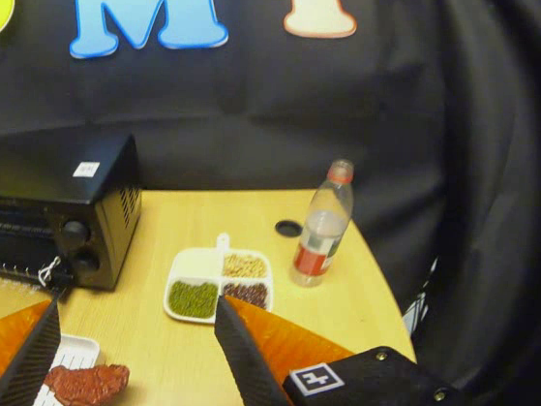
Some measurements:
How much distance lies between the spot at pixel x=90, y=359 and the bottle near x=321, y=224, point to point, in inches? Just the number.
13.4
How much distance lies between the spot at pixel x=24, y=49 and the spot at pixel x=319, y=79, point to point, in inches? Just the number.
25.6
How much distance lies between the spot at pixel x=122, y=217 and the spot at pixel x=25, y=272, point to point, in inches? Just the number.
7.1
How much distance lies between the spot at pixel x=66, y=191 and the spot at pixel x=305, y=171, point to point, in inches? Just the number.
20.3
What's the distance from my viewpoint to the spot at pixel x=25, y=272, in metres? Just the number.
0.333
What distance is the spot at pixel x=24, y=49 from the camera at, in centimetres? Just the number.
42.2
